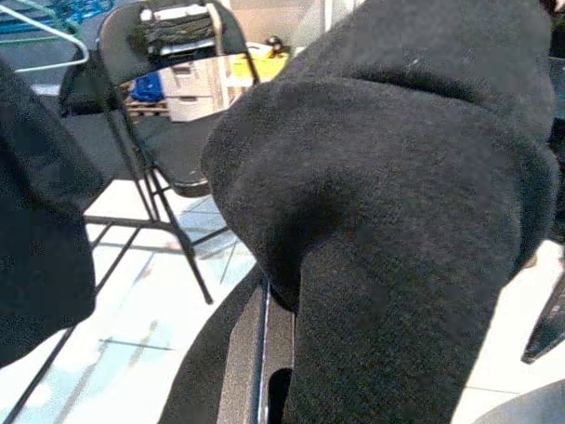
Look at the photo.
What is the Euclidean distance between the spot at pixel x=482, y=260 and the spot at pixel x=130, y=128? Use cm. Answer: approximately 97 cm
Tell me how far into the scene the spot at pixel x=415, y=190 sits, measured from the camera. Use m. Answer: approximately 0.06 m
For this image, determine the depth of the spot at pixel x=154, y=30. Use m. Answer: approximately 0.92 m
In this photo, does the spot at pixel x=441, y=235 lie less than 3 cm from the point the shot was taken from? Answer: no
